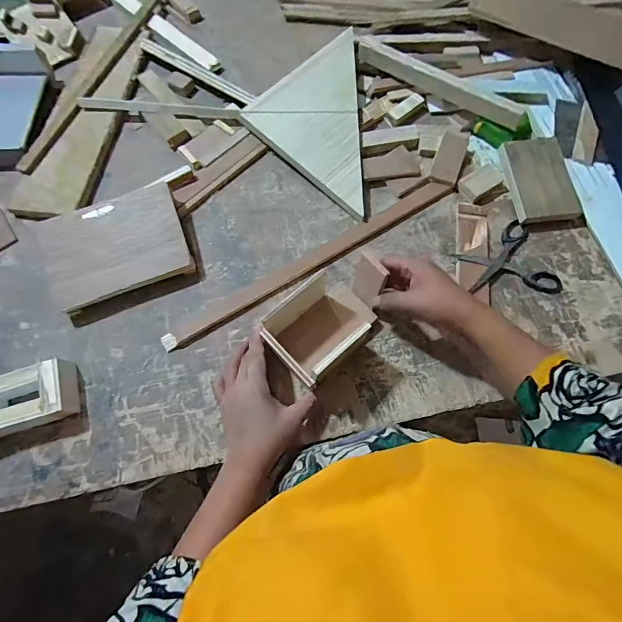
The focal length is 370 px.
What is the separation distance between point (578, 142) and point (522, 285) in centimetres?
26.7

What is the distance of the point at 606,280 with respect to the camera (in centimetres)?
50.2

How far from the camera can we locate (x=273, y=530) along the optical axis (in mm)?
264

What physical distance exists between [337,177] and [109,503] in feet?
3.892

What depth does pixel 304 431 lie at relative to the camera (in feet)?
1.465

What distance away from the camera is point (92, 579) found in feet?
4.370

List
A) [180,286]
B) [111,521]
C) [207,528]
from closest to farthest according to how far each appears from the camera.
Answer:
[207,528] < [180,286] < [111,521]

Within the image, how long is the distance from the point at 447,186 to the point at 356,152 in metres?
0.143

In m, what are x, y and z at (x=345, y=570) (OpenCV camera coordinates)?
(0.020, 0.151, 0.217)

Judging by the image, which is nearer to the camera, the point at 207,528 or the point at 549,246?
the point at 207,528

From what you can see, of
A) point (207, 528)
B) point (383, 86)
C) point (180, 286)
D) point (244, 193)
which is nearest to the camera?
point (207, 528)

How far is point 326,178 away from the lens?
1.781ft

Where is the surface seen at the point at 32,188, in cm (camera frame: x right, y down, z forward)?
(-41.5, -18.3, 55.6)

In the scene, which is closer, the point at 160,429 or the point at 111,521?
the point at 160,429

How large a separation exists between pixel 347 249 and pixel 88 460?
1.373 feet

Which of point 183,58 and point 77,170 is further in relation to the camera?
point 183,58

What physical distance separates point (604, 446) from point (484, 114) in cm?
48.6

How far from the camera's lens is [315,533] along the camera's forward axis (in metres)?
0.254

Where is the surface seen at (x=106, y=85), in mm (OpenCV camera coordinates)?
(-341, -376, 620)

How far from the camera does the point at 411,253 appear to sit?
0.524m

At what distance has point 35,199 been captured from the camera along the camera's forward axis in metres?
0.551

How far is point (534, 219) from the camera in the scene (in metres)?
0.528

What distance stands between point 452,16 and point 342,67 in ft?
0.720
